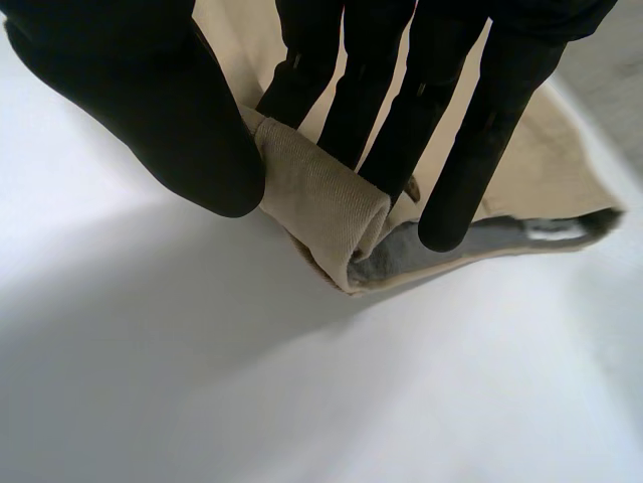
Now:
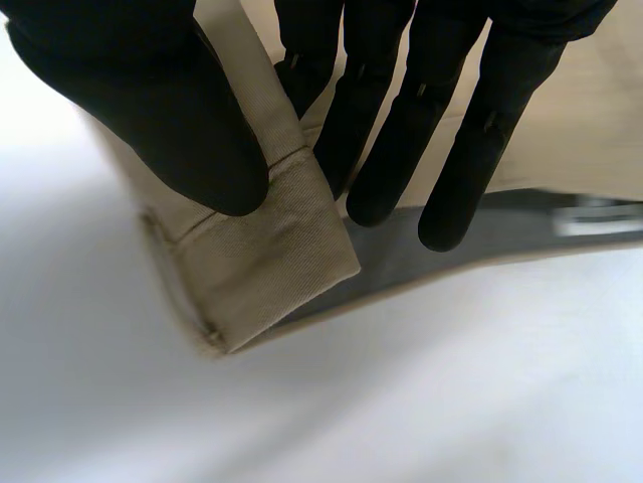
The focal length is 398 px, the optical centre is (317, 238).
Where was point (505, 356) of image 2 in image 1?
out of view
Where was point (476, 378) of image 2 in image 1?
out of view
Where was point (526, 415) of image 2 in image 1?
out of view
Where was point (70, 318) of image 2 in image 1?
out of view
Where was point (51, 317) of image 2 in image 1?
out of view
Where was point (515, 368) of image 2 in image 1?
out of view
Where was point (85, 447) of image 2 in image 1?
out of view
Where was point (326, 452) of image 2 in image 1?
out of view
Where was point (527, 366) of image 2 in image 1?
out of view
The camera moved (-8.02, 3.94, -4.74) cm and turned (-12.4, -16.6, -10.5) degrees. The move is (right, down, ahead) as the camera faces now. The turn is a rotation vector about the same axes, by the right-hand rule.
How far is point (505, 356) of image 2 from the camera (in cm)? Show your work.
Match in image 1: out of view, so can't triangulate
Estimated depth ≈ 19.4 cm
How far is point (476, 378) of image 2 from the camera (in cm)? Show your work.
Match in image 1: out of view, so can't triangulate
Estimated depth ≈ 18.7 cm
